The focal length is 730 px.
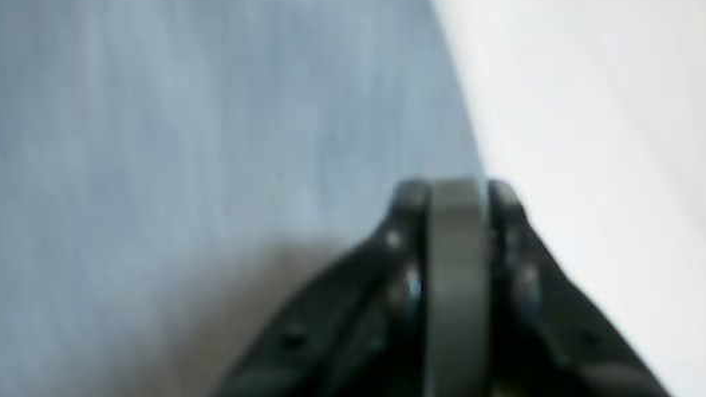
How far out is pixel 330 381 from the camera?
0.081m

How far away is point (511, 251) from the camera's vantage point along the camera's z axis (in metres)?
0.098

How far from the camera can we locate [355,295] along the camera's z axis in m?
0.093

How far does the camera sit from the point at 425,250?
103 millimetres

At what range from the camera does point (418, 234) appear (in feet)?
0.346

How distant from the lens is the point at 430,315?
0.316ft
